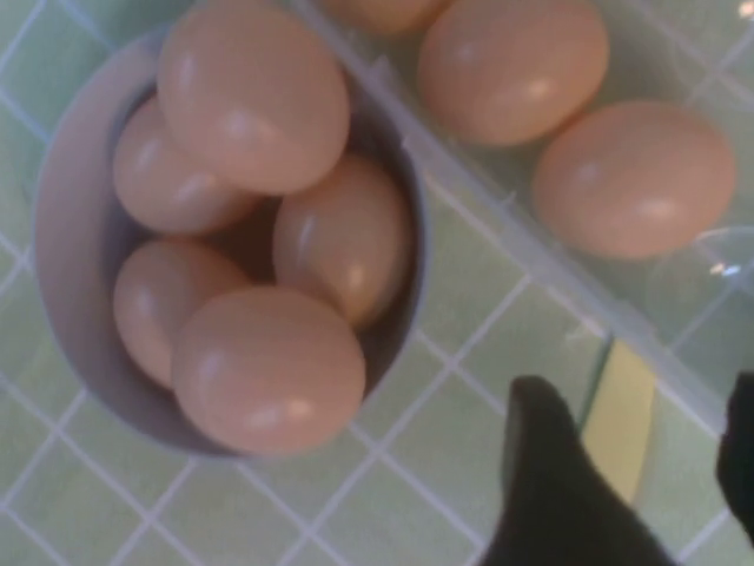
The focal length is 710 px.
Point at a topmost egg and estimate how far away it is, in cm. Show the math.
Pixel: (252, 89)
Edge pixels: (172, 32), (339, 157)
Apparent span = √((339 − 172)² + (157 − 32)²) = 209 px
Real span ≈ 5.1 cm
Distance = focal length × real span / apparent span = 710 × 5.1 / 209 = 17.3 cm
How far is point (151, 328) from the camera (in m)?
0.217
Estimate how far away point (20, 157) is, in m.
0.265
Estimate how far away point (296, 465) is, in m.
0.257
